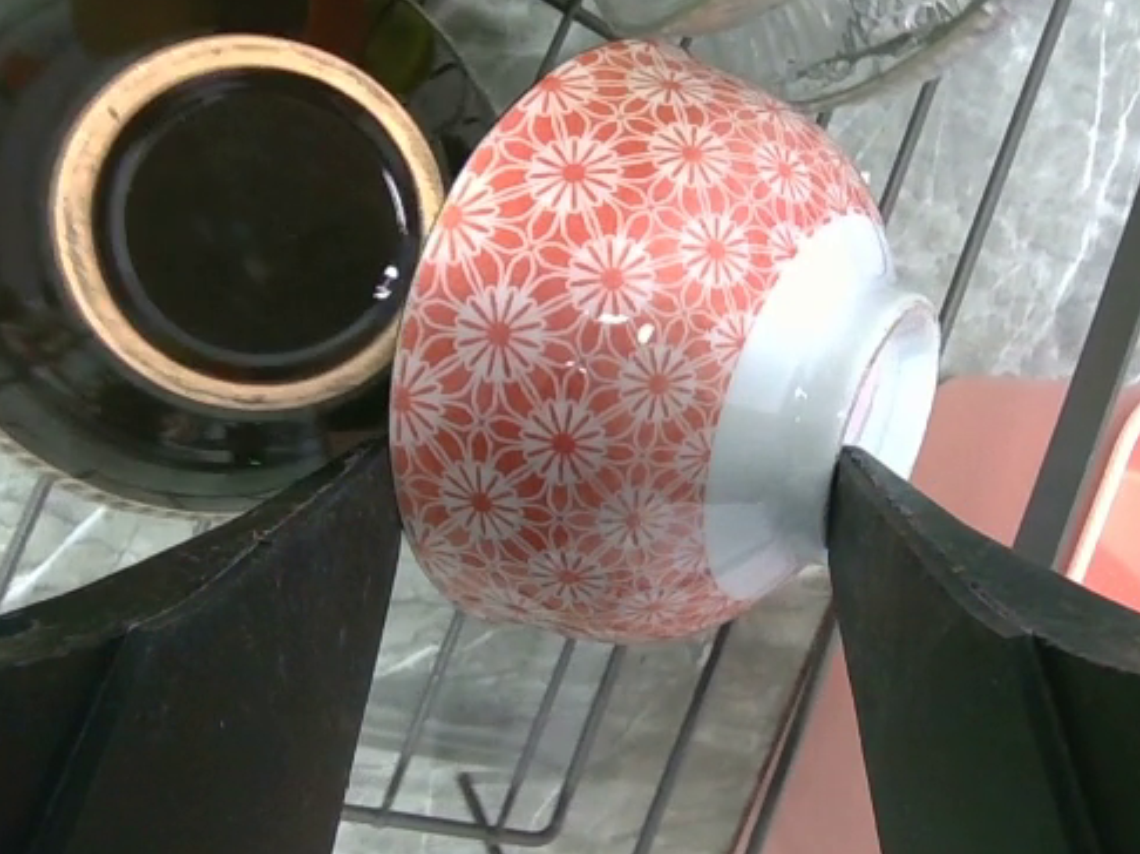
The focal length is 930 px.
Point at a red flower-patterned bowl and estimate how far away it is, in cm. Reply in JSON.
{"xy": [627, 357], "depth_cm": 12.6}
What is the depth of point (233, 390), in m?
0.130
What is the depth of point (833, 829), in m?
0.255
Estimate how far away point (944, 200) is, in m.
0.300
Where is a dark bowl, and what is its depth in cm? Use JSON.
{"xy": [228, 205], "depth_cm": 12.8}
